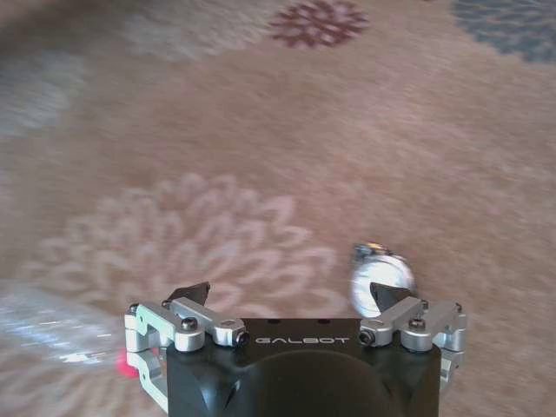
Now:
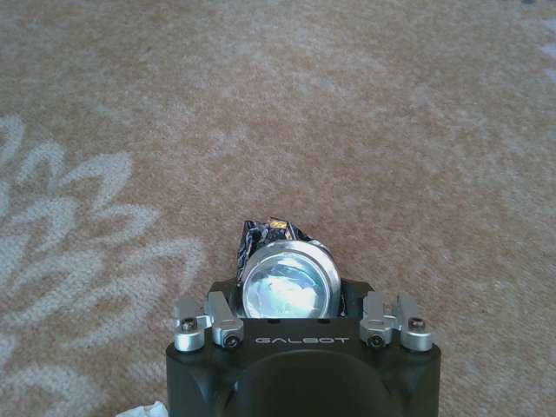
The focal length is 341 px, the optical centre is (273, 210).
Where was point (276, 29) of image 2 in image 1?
[385, 109]
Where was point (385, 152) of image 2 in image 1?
[459, 199]
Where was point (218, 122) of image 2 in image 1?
[344, 177]
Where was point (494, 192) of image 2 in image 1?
[544, 230]
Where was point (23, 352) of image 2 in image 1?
[246, 296]
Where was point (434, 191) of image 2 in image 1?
[494, 227]
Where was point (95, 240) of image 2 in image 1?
[277, 244]
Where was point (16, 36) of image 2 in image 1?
[227, 125]
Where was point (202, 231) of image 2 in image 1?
[335, 243]
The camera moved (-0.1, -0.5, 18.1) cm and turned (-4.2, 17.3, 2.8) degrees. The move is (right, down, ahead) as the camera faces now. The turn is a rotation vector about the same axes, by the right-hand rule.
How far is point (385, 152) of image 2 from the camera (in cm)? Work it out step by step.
Same point in image 1: (459, 199)
Lens distortion: small
Corrected for the turn = (459, 199) rotated by (4.2, -17.3, -2.8) degrees = (341, 170)
Disparity in x = 341 − 385 = -44 px
Pixels from centre = 341 − 273 = 68 px
Depth = (focal length × move right − pixels from centre × move ahead) ÷ disparity = (341 × (-0.1) − 68 × 18.1) ÷ (-44) = (-34.1 − 1230.8) ÷ (-44) = -1264.9 ÷ (-44) = 28.7 cm
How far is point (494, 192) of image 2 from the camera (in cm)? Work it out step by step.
Same point in image 1: (544, 230)
Lens distortion: small
Corrected for the turn = (544, 230) rotated by (4.2, -17.3, -2.8) degrees = (405, 195)
Disparity in x = 405 − 494 = -89 px
Pixels from centre = 405 − 273 = 132 px
Depth = (focal length × move right − pixels from centre × move ahead) ÷ disparity = (341 × (-0.1) − 132 × 18.1) ÷ (-89) = (-34.1 − 2389.2) ÷ (-89) = -2423.3 ÷ (-89) = 27.2 cm
